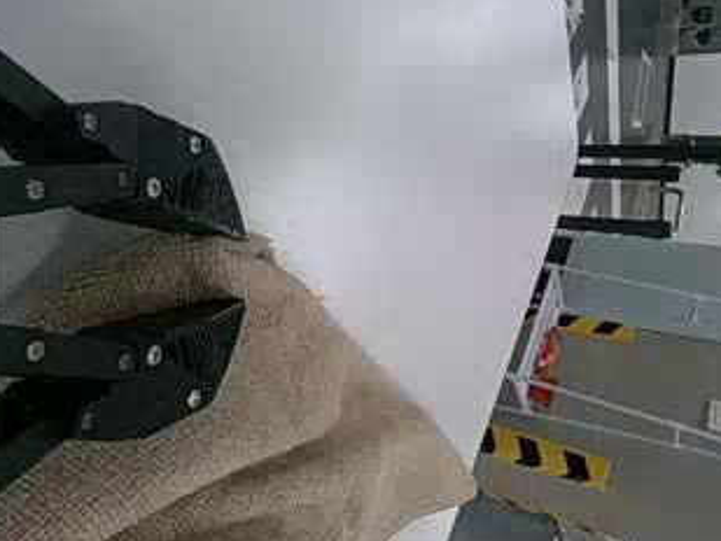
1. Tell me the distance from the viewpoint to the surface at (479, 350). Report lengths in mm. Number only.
478
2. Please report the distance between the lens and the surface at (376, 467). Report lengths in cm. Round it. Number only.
29
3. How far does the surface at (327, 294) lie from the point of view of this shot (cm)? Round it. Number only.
28
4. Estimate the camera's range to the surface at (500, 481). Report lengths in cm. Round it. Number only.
230
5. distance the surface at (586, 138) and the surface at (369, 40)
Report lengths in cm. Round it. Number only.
470
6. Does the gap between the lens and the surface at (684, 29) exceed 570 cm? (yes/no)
yes
